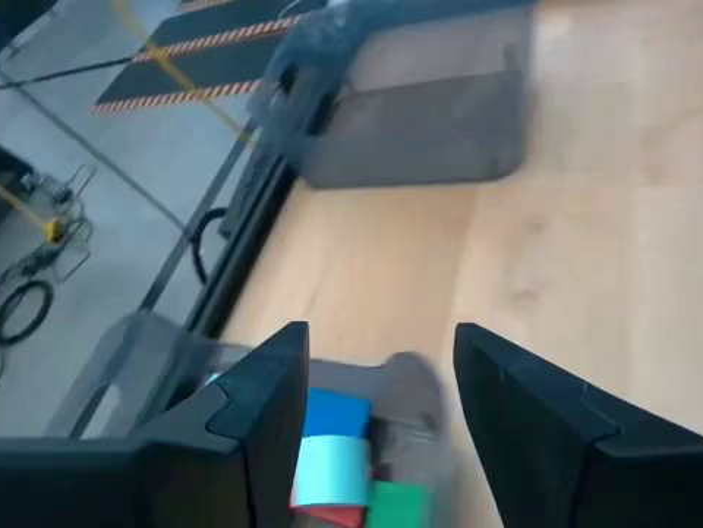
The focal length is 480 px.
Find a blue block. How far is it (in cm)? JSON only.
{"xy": [336, 411], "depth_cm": 24.5}
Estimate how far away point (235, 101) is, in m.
2.271
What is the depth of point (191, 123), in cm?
231.8
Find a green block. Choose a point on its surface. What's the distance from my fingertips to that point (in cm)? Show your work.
Where the fingertips would meet: at (381, 352), depth ≈ 11.0 cm
Green block: at (400, 499), depth ≈ 21.1 cm
Forward = object depth - fingertip depth = 21.1 - 11.0 = 10.1 cm
Right of the fingertips ≈ 1.8 cm
Down from the fingertips ≈ 8.3 cm
Straight-line distance = √(forward² + right² + down²) = √(10.1² + 1.8² + 8.3²) = 13.2 cm
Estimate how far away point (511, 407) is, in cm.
7.8
